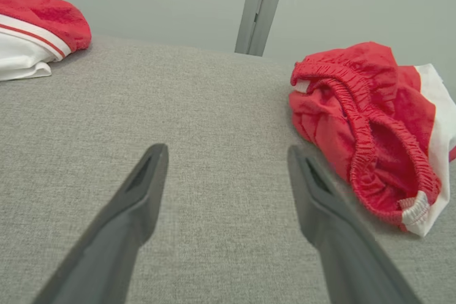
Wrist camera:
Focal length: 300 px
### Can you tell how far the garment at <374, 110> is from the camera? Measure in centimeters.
The depth is 25.7 cm.

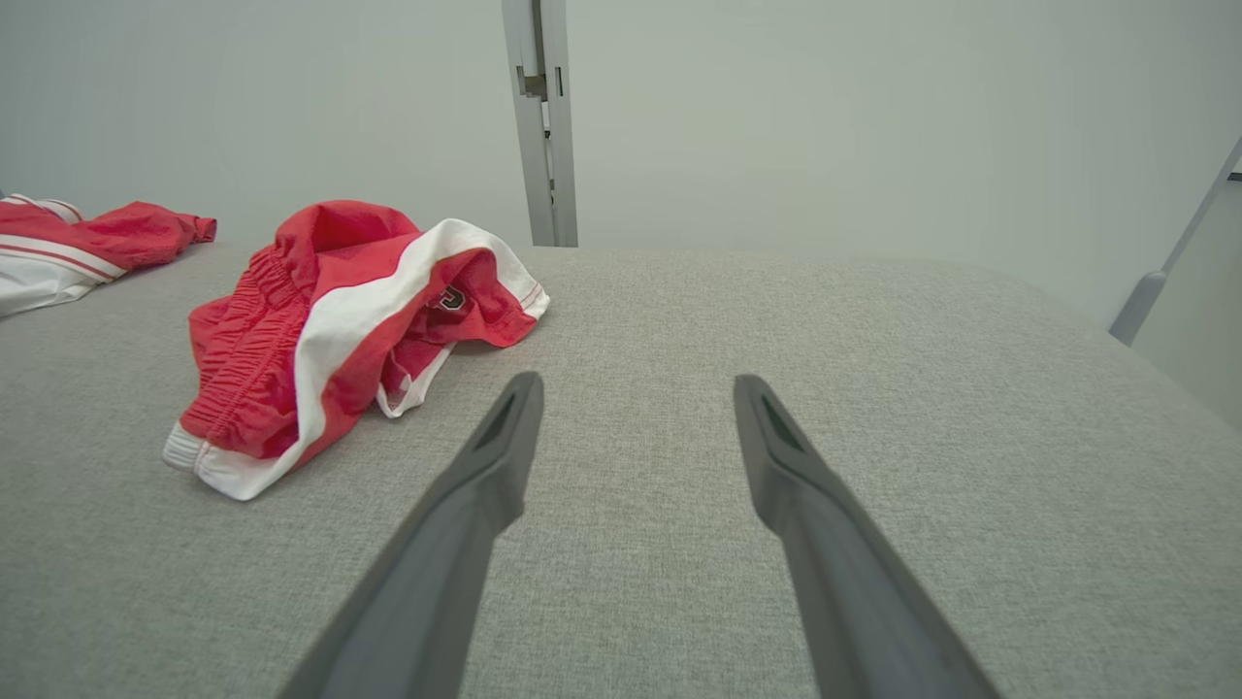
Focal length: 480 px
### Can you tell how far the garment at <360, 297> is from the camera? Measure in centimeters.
The depth is 23.7 cm.

